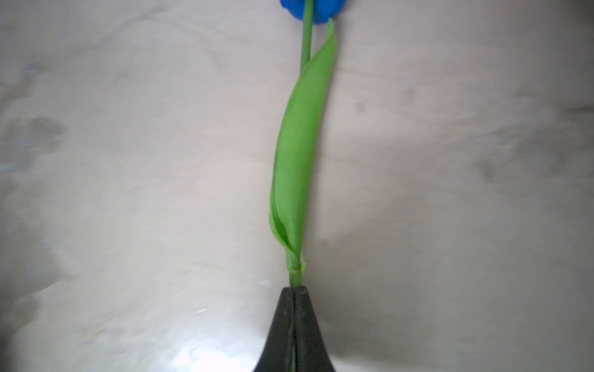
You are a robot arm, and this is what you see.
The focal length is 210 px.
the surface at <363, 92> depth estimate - 11.1 cm
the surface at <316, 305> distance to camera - 10.3 cm
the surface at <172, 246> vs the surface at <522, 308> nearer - the surface at <522, 308>
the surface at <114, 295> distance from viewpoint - 12.5 cm
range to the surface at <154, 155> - 13.0 cm
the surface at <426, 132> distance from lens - 10.3 cm
